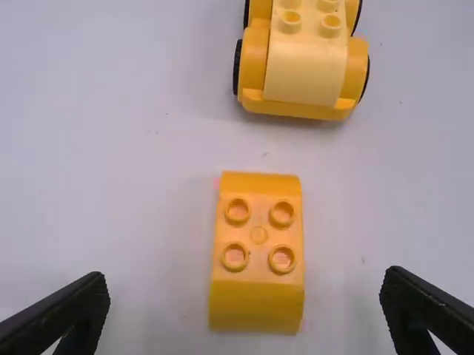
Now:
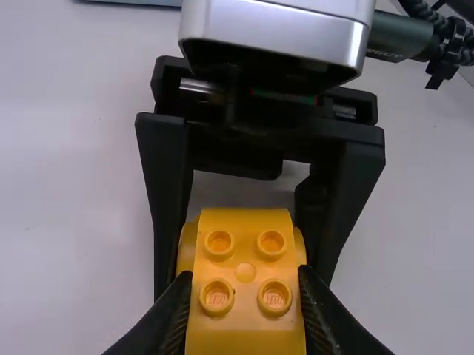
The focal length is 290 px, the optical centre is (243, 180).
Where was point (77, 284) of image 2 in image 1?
[171, 57]
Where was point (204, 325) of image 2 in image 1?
moved
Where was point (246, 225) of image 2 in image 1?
moved
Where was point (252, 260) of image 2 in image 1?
moved
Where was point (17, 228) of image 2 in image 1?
[111, 19]
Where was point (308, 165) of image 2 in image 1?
out of view
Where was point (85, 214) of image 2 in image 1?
[166, 10]
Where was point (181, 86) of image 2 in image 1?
out of view
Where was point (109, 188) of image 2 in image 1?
out of view
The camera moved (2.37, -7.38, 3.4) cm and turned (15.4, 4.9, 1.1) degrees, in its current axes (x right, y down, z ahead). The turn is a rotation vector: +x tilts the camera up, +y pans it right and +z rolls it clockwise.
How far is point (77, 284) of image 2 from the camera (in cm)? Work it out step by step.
Same point in image 1: (171, 57)
Lens distortion: small
Corrected for the turn = (171, 57) rotated by (-15.4, -4.9, -1.1) degrees = (149, 141)
Parallax in y = 141 - 284 = -143 px
Pixels from centre = 141 - 180 = -39 px
Depth = (focal length * move down - pixels from centre * move ahead) / parallax = (290 * (-7.38) - (-39) * 3.4) / (-143) = (-2140.2 - (-132.6)) / (-143) = -2007.6 / (-143) = 14.0 cm
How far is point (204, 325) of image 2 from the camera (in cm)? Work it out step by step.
Same point in image 1: it moved, so can't triangulate
Depth by eye: about 7.9 cm
